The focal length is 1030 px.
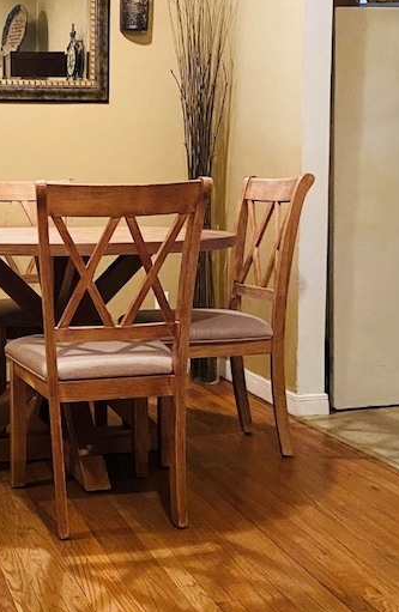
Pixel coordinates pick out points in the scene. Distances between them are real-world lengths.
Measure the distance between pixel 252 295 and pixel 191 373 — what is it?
1.13 metres

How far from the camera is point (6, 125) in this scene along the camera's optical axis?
4.61 m

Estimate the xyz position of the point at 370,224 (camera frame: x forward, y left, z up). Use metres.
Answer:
(4.15, -0.68, 0.32)

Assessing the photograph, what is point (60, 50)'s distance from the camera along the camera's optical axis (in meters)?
4.61

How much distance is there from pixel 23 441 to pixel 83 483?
0.22 metres

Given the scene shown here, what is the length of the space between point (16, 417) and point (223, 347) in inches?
27.4

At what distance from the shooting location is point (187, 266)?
2762mm

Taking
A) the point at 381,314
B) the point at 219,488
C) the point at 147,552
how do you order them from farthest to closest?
the point at 381,314 → the point at 219,488 → the point at 147,552

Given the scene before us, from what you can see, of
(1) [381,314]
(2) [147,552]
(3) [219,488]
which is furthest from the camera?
(1) [381,314]

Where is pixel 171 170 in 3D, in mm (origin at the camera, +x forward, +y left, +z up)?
(4891, 131, 644)

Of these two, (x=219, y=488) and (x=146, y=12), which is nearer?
(x=219, y=488)

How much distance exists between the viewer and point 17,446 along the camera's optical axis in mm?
3097

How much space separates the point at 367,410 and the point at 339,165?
3.23 ft

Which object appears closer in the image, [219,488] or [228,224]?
[219,488]

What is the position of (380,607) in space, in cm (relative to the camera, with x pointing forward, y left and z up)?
(235, -40, -66)

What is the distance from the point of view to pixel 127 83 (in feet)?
15.6

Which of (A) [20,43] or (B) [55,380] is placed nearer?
(B) [55,380]

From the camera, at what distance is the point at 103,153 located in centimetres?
478

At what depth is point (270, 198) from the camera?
3684 millimetres

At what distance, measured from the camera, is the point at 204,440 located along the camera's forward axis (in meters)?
3.75

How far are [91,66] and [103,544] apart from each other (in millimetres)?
2627

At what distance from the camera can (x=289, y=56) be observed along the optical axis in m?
4.12

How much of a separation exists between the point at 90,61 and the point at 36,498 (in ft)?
7.66
